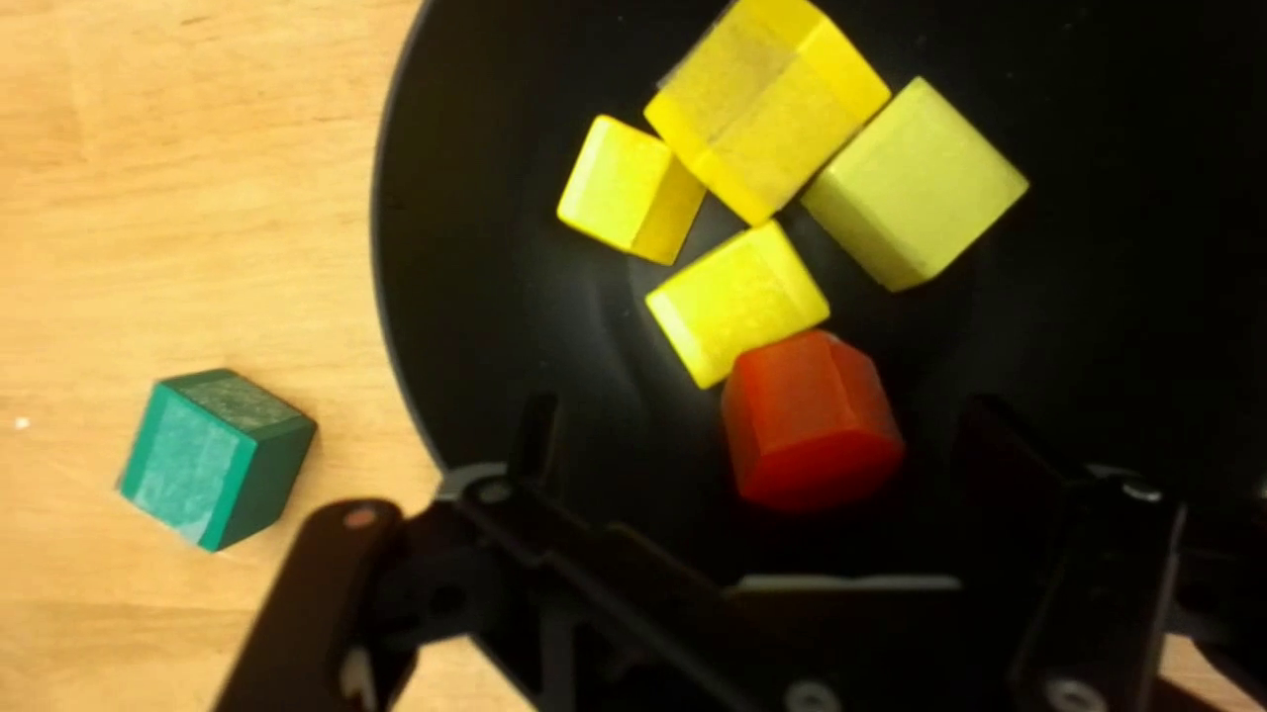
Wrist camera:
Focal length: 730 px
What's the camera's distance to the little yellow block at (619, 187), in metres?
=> 0.173 m
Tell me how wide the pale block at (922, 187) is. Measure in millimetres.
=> 38 mm
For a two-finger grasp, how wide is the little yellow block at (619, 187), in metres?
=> 0.034 m
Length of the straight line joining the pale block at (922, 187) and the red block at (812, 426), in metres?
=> 0.058 m
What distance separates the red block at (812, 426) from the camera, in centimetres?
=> 15.0 cm
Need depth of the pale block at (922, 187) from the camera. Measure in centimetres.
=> 15.7 cm
